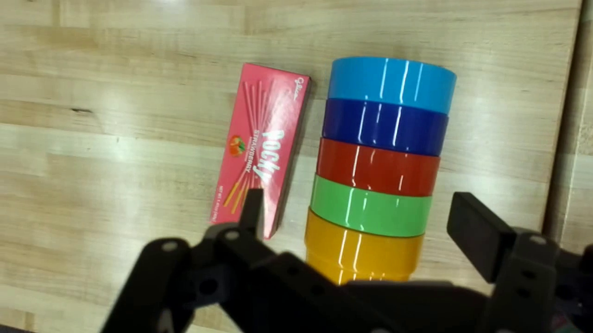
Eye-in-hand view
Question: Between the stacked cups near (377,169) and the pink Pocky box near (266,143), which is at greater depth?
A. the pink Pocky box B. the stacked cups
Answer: A.

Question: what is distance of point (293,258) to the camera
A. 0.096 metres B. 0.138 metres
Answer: A.

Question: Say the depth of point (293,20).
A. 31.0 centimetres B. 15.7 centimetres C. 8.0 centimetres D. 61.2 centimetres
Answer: A.

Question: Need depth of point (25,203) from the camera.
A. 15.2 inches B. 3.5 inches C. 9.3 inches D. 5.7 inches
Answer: A.

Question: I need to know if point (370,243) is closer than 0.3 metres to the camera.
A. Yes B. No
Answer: A.

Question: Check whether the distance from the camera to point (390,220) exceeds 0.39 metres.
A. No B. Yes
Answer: A.

